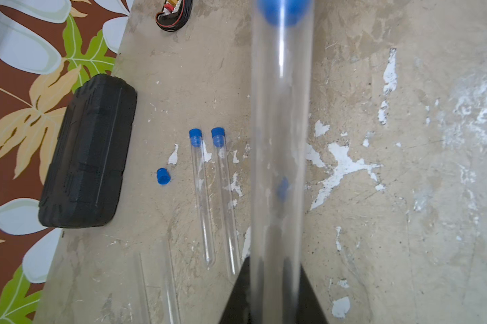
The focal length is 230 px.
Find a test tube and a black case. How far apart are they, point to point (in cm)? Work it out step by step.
Test tube: at (194, 133), depth ≈ 30.7 cm
Black case: at (80, 196), depth ≈ 33.6 cm
Difference in the image plane ≈ 20.0 cm
Depth difference = 33.6 − 30.7 = 2.9 cm
Straight-line distance = √(difference in the image plane² + depth difference²) = √(20.0² + 2.9²) = 20.2 cm
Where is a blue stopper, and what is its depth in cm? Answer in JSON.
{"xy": [163, 175], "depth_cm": 32.1}
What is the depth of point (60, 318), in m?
0.385
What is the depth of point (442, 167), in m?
0.168
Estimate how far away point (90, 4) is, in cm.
54.5
